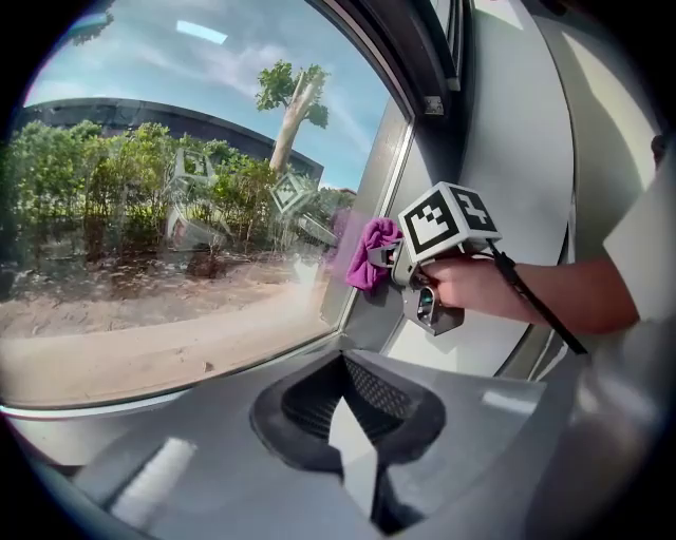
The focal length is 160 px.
1. Along the viewing direction, how far away is the cloth located at (362, 271)?
a: 30 cm
b: 21 cm
c: 15 cm
a
2. Find which of the point at (396, 165) and the point at (359, 363) lies farther from the camera.
a: the point at (359, 363)
b: the point at (396, 165)
b
3. Please report how much more distance separates the camera from the point at (449, 190) than from the point at (378, 388).
a: 3 cm
b: 6 cm
b
4. Would the point at (362, 253) be more than 50 cm from the camera in this shot?
a: Yes
b: No
b
5. Estimate depth: the point at (480, 295).
a: 6 cm
b: 13 cm
b
6. Give me the range from the camera to the point at (382, 273).
a: 30 cm
b: 3 cm
c: 15 cm
d: 7 cm
a
7. Straight-line distance, the point at (480, 295) to the cloth located at (362, 271)?
a: 20 cm
b: 32 cm
a
